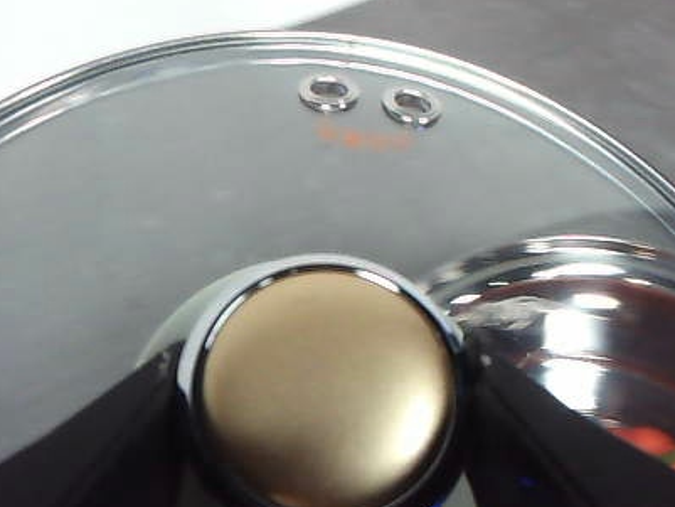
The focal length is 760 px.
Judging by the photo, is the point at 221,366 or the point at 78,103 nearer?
the point at 221,366

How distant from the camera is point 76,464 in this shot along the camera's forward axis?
9.0 cm

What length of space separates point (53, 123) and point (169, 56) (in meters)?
0.04

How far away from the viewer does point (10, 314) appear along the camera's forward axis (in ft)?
1.93

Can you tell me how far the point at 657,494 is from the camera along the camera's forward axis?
8.3cm

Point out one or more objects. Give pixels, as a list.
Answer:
- glass lid (110, 273)

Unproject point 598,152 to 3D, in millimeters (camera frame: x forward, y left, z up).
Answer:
(208, -71, 28)

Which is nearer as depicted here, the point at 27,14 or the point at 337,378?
the point at 337,378

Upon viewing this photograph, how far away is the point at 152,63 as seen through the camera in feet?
0.67

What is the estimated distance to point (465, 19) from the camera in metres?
0.77

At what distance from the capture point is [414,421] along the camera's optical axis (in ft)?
0.34

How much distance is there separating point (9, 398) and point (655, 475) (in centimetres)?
53.1

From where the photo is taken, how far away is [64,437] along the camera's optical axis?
0.10 metres

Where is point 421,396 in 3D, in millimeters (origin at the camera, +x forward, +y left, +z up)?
(106, -11, -20)

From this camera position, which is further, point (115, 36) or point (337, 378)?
point (115, 36)

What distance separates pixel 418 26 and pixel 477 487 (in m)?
0.71

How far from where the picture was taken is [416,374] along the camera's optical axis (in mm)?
108
